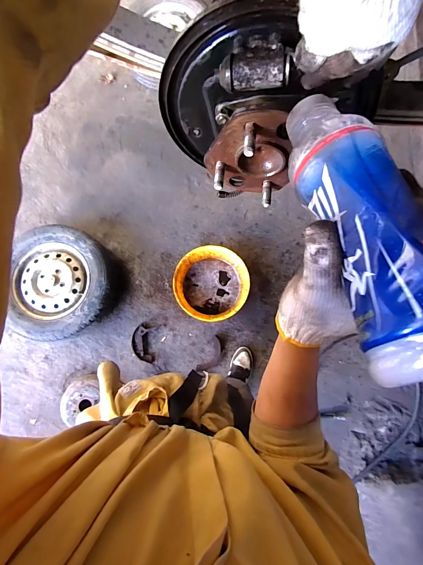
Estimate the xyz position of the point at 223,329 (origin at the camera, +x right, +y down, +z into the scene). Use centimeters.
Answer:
(6.0, 24.1, 149.7)

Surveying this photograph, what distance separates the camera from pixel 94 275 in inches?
54.26

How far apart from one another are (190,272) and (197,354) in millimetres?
408

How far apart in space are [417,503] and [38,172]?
2.52 metres

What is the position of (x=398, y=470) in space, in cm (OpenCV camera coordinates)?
(82.4, 82.6, 129.6)

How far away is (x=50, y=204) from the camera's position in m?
1.60

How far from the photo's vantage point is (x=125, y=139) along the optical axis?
1685 millimetres

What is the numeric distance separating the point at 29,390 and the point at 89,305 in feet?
1.77

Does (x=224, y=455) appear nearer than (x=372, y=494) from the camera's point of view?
Yes

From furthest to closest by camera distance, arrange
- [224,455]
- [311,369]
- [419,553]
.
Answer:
[419,553] > [311,369] > [224,455]

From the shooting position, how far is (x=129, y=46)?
0.39 m

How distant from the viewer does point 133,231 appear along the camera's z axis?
158.9cm

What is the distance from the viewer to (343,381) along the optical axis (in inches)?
55.69

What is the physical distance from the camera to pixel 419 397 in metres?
1.38

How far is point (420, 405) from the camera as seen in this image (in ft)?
4.50

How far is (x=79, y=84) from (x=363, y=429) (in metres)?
2.42

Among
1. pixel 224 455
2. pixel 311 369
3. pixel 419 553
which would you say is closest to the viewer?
pixel 224 455

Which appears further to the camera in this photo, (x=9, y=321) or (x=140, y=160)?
(x=140, y=160)

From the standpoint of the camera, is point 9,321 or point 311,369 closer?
point 311,369

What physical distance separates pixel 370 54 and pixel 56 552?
0.36m

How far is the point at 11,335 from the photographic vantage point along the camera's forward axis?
148.7cm

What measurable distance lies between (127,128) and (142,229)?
623mm

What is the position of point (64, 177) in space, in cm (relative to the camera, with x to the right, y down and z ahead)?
(-82.9, -59.4, 166.2)
